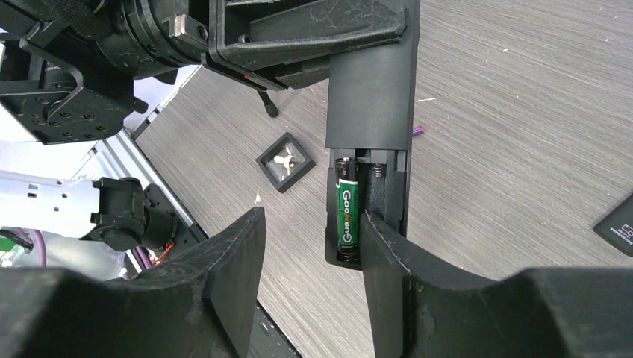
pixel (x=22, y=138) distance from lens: 234 millimetres
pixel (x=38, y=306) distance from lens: 32 millimetres
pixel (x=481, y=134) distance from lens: 420 millimetres
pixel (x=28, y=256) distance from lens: 659 millimetres
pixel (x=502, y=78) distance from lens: 434 millimetres
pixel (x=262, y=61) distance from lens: 151 millimetres
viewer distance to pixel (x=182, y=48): 191 millimetres
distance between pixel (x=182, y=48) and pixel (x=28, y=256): 736 millimetres
